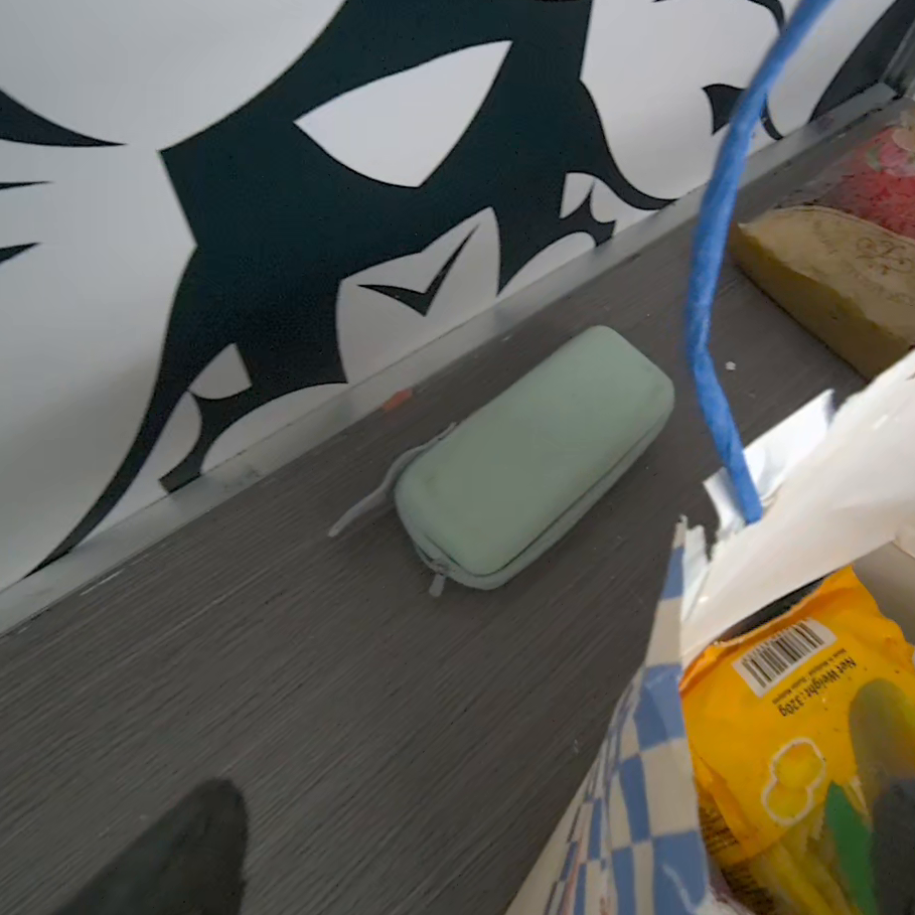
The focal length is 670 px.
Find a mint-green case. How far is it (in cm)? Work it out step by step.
Pixel: (490, 497)
Edge pixels: (420, 551), (658, 369)
Apparent span = √((658 − 420)² + (551 − 369)²) = 300 px
True span ≈ 17.3 cm
Depth = focal length × true span / apparent span = 670 × 17.3 / 300 = 38.6 cm
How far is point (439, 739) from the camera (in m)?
0.34
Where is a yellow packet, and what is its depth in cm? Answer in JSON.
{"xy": [772, 685], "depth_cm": 31.7}
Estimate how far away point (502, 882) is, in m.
0.32
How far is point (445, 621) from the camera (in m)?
0.36
